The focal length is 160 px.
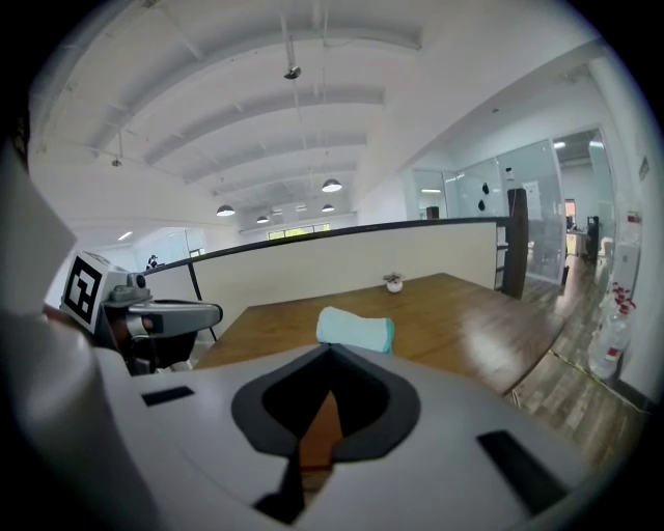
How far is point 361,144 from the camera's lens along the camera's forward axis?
12.075 ft

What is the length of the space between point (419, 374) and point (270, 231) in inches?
236.58

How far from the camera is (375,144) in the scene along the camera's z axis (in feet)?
10.793

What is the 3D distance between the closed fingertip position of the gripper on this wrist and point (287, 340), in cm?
34.8

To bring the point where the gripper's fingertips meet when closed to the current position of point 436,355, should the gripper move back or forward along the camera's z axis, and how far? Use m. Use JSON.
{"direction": "forward", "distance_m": 0.153}

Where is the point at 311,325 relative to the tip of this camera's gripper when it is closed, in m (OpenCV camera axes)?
(-0.062, 0.132, 0.358)

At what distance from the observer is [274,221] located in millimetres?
5432

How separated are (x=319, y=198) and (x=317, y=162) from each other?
151.7 cm

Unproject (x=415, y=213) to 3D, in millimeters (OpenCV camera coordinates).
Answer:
(1878, -1213, 3256)

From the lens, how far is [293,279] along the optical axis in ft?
2.206

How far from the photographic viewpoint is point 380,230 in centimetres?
67.1

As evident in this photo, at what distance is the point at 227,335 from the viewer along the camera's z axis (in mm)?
437

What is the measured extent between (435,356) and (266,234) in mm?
6009

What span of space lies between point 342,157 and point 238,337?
16.562 ft

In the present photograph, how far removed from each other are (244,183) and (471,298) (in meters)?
5.629

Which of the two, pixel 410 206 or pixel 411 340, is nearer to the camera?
pixel 411 340

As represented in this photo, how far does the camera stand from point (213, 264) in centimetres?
63.1

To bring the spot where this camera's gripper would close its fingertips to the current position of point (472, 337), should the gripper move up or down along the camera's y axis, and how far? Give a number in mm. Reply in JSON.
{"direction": "down", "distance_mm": 111}

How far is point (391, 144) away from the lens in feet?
8.724

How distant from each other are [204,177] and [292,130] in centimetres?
281.6

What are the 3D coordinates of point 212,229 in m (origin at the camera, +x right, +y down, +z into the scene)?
(-4.073, -1.209, 4.389)

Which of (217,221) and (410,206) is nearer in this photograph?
(410,206)

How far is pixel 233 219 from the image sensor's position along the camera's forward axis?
514.5 cm

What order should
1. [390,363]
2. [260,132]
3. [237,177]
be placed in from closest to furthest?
[390,363], [260,132], [237,177]

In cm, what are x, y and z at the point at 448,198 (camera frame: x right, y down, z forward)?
(293.2, -171.8, 328.1)

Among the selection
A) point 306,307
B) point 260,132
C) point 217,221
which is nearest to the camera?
point 306,307
